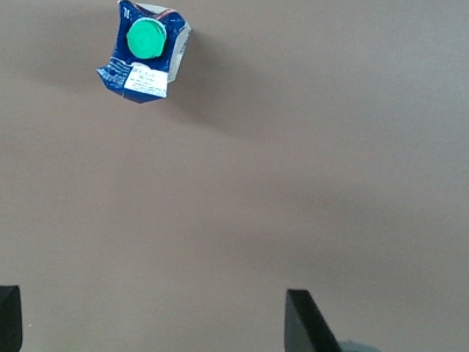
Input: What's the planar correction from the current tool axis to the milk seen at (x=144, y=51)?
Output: left: 23 mm, then up: 105 mm
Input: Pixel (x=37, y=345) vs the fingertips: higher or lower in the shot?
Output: lower
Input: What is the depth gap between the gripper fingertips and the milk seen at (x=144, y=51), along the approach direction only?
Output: 221 mm
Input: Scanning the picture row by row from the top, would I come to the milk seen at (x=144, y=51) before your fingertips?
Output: yes
